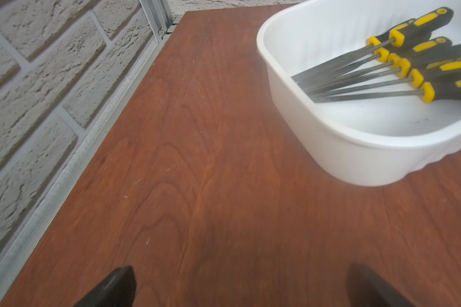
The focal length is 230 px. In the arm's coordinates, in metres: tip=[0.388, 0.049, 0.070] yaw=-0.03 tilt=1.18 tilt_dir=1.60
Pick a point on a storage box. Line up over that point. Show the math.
Storage box: pixel (362, 160)
Where the gripper would land: (259, 294)
Gap right in the picture ≈ 0.073 m
Gap up in the picture ≈ 0.062 m
Picture right, in the arm's axes = (cos(yaw), sin(yaw)) = (cos(-0.03), sin(-0.03)) = (1.000, -0.030)
Picture up, in the arm's axes = (-sin(yaw), cos(yaw)) = (0.030, 1.000)
Move = gap right * picture right + gap up * picture up = 0.073 * (1.000, -0.030) + 0.062 * (0.030, 1.000) = (0.075, 0.060) m
Target = tip + move = (0.388, 0.049) + (0.075, 0.060) = (0.463, 0.109) m
Length of the move = sqrt(0.075^2 + 0.060^2) = 0.096 m
Lined up before moving (within 0.02 m)? 0.096 >= 0.02, so no
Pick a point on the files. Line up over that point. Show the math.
Files: pixel (398, 68)
Where the gripper would land: (259, 294)
Gap right in the picture ≈ 0.154 m
Gap up in the picture ≈ 0.183 m
Picture right, in the arm's axes = (cos(yaw), sin(yaw)) = (cos(-0.03), sin(-0.03)) = (1.000, -0.030)
Picture up, in the arm's axes = (-sin(yaw), cos(yaw)) = (0.030, 1.000)
Move = gap right * picture right + gap up * picture up = 0.154 * (1.000, -0.030) + 0.183 * (0.030, 1.000) = (0.159, 0.178) m
Target = tip + move = (0.388, 0.049) + (0.159, 0.178) = (0.547, 0.227) m
Length of the move = sqrt(0.159^2 + 0.178^2) = 0.239 m
Lined up before moving (within 0.02 m)? 0.239 >= 0.02, so no
